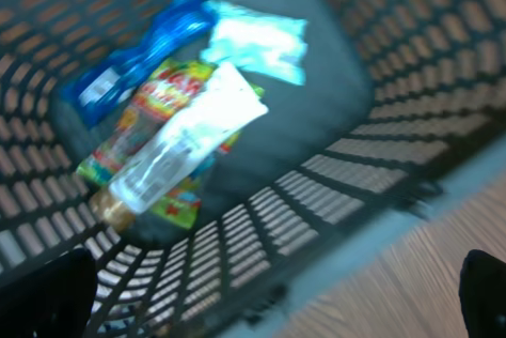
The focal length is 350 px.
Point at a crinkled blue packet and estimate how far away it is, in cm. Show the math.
Pixel: (103, 88)
Edge pixels: (76, 108), (204, 2)
Span in the image = sqrt((204 - 76)^2 + (108 - 2)^2) = 166 px
Real span ≈ 18.8 cm
Distance from the camera = focal length * real span / span in the image = 350 * 18.8 / 166 = 39.6 cm
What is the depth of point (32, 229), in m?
0.28
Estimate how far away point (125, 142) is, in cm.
38.7
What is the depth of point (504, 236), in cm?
49.7
